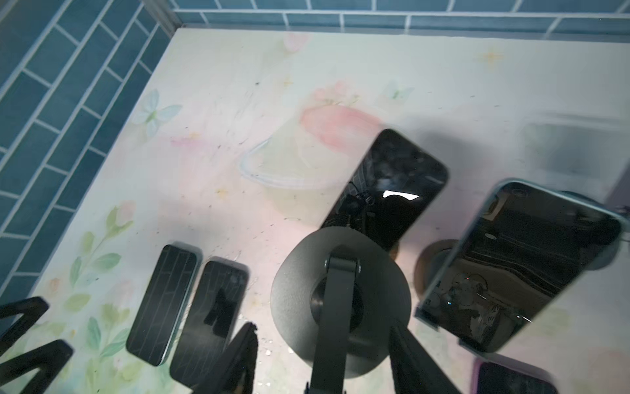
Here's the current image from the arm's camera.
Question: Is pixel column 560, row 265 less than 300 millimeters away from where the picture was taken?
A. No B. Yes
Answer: B

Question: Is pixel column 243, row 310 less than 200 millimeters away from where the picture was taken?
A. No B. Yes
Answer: A

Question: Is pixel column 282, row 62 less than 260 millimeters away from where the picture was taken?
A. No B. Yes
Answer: A

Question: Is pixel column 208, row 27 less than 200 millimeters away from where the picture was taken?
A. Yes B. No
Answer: B

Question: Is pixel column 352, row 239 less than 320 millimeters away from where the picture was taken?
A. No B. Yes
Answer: B

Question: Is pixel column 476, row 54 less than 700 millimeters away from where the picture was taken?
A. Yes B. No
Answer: A

